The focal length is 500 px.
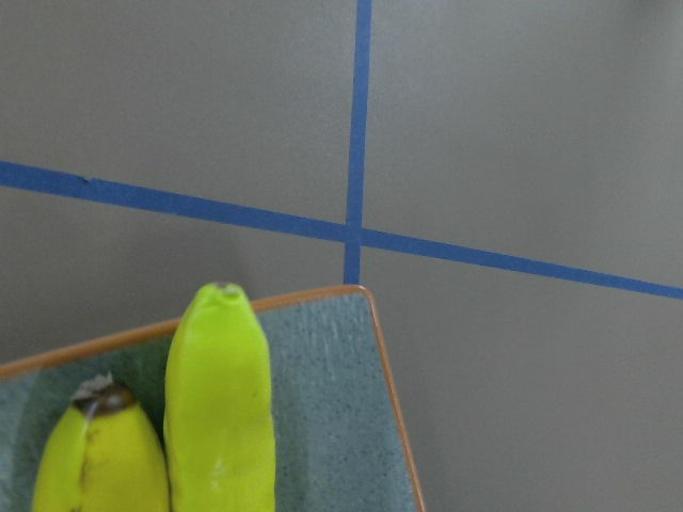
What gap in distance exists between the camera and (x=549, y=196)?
1.201ft

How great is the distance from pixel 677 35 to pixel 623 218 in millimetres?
236

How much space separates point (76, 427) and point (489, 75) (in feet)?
1.07

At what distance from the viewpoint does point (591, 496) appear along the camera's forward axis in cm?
35.2

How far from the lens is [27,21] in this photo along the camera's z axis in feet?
0.68

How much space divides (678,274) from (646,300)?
61mm

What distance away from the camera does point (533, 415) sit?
332 mm

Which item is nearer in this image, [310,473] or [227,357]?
[227,357]

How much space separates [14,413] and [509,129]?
330 mm

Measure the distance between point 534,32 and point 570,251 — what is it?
0.17m

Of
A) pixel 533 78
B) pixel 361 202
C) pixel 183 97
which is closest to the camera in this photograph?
pixel 183 97

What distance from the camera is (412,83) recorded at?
0.31 meters

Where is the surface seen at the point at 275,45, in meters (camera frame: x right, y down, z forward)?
(-0.035, -0.114, 0.266)

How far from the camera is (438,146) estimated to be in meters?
0.32

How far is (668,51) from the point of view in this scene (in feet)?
1.59

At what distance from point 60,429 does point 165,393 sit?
0.100 feet

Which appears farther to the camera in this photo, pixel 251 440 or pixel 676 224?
pixel 676 224

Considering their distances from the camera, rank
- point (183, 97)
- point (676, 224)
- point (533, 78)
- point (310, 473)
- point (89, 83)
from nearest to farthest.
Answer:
1. point (310, 473)
2. point (89, 83)
3. point (183, 97)
4. point (533, 78)
5. point (676, 224)

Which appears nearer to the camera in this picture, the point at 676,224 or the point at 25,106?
the point at 25,106

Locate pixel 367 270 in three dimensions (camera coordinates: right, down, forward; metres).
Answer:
(0.015, 0.007, 0.279)

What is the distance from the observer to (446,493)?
0.29 metres

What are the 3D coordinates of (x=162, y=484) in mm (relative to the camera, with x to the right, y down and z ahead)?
(-55, 70, 152)

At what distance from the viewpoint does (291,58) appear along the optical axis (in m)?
0.27
